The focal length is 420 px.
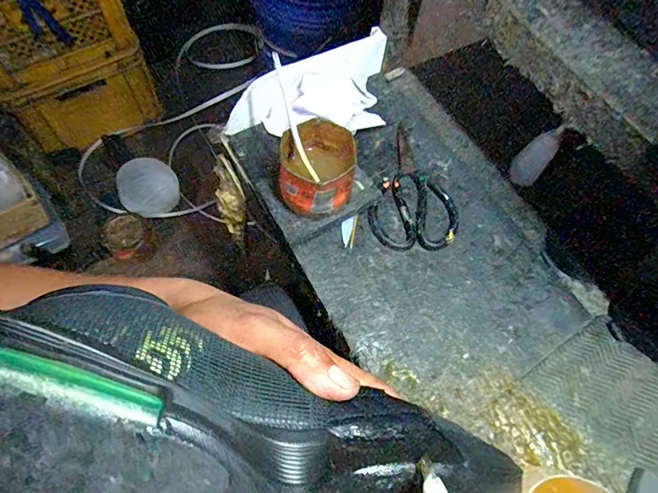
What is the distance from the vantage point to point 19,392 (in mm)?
132

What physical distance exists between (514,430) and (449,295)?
14.5 centimetres

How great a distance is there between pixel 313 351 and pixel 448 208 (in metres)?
0.353

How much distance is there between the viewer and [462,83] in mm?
572

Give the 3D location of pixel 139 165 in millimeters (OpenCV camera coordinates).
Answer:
(-501, -214, 1117)

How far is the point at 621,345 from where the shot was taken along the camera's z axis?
17.64 inches

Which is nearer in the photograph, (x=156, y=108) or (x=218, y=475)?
(x=218, y=475)

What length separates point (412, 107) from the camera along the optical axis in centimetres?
57.7

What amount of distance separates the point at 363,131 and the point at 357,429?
42.0 cm

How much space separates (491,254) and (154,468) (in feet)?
1.403

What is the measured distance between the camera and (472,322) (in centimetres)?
45.7

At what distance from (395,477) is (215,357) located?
0.094m

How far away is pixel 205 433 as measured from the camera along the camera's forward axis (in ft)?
0.494

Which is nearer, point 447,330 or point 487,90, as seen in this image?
point 447,330

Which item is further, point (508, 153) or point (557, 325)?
point (508, 153)

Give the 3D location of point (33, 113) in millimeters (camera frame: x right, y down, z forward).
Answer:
(-722, -325, 1032)

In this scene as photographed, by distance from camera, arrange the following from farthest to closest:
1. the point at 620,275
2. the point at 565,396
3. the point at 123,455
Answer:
the point at 620,275, the point at 565,396, the point at 123,455

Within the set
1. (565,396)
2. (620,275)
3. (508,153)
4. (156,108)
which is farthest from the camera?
(156,108)

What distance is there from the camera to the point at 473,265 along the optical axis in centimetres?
48.3

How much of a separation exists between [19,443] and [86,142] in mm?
1212

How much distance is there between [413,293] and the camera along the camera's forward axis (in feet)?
1.528

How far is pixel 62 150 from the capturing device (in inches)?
44.76

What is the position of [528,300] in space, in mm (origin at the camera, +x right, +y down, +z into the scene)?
(222, 60, 470)
